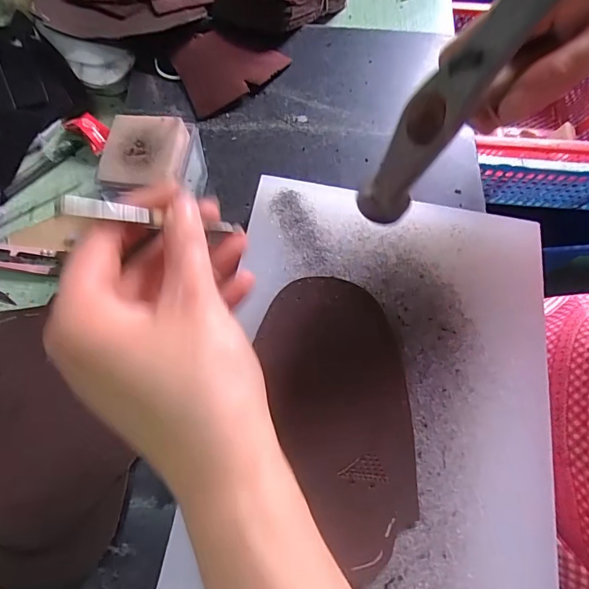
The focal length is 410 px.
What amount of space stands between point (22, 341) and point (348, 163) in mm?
267

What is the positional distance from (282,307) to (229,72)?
227 millimetres

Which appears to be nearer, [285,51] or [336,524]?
[336,524]

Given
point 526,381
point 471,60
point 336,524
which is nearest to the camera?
point 471,60

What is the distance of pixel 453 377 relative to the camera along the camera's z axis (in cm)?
24.6

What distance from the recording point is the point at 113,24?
359mm

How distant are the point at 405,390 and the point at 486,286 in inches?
3.53

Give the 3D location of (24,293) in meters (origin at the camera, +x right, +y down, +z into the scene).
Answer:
(-0.203, -0.001, 0.310)

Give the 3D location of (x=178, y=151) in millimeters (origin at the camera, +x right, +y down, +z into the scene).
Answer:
(-75, -92, 266)

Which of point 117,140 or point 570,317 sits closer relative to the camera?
point 117,140

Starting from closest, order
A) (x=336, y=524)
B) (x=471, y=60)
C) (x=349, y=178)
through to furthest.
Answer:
(x=471, y=60) → (x=336, y=524) → (x=349, y=178)

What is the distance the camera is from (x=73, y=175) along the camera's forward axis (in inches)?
13.68

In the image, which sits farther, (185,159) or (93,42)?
(93,42)

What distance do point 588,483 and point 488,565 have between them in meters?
0.137

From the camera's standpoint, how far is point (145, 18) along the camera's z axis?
14.31 inches

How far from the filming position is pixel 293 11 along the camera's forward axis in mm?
365

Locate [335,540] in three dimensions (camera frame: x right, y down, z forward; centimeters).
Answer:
(2.1, 12.4, 20.8)

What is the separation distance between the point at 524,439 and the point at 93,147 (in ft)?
1.252

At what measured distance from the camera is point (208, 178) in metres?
0.323

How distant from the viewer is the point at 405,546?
0.697 feet

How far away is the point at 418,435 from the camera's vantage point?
23.3cm

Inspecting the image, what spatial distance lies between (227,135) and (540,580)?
13.94 inches

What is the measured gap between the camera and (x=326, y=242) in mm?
275
